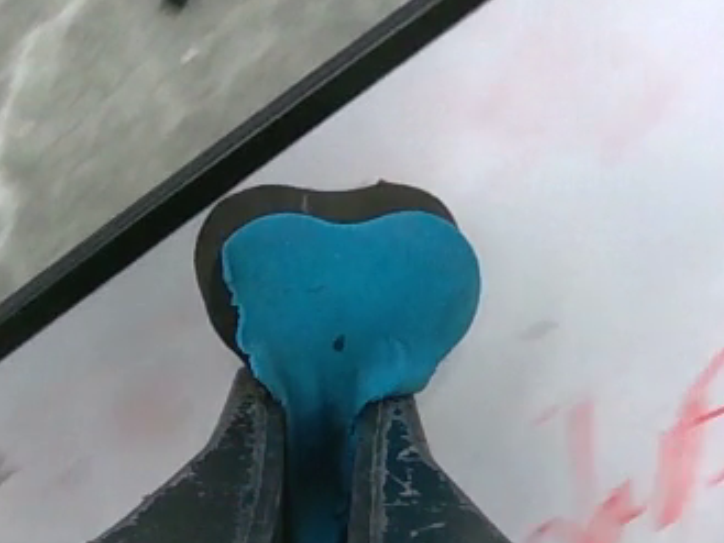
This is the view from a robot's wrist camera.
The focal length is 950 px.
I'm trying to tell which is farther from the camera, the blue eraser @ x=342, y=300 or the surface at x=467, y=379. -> The surface at x=467, y=379
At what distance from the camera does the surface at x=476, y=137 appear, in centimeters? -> ~14.4 cm
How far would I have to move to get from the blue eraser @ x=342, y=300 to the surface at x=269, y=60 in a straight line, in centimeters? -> ~31.1 cm
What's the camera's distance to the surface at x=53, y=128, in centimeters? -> ~38.2 cm
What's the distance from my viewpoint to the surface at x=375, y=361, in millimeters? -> ~127 mm
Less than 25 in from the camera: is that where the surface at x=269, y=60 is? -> Yep
